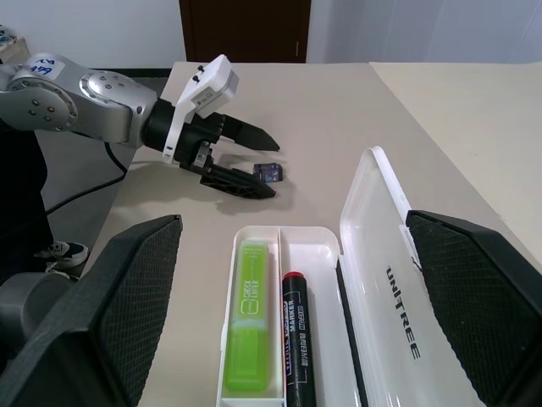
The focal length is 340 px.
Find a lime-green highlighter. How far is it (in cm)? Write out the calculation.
Position in the image: (247, 349)
Opposite edges: (230, 317), (267, 317)
Apparent size = 267 - 230 = 37 px
True size ≈ 2.4 cm
Depth = focal length × true size / apparent size = 340 × 2.4 / 37 = 22.1 cm
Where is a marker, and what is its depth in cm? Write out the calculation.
Position in the image: (298, 347)
Opposite edges: (284, 340), (310, 338)
Apparent size = √((310 - 284)² + (340 - 338)²) = 26 px
True size ≈ 1.6 cm
Depth = focal length × true size / apparent size = 340 × 1.6 / 26 = 20.9 cm
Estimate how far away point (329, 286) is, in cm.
25.3
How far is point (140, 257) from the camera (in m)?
0.072
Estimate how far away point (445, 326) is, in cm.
8.2
